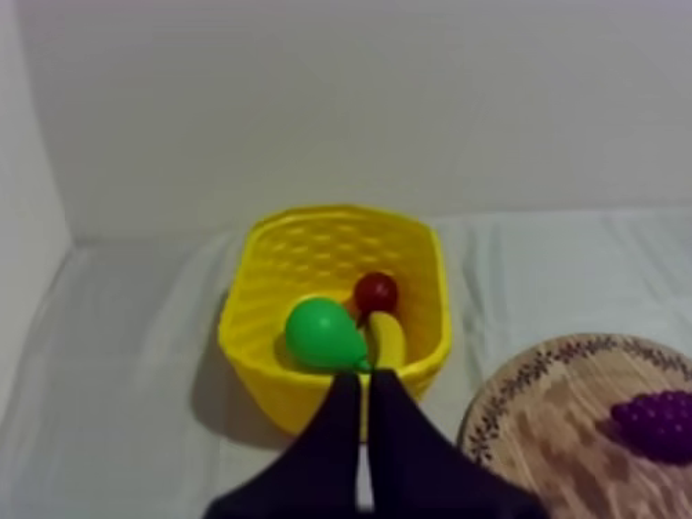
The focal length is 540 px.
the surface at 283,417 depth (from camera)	443mm.
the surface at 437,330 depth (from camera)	450mm.
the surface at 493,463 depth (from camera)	427mm.
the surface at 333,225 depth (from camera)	591mm.
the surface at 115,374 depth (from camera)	547mm.
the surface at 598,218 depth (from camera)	732mm.
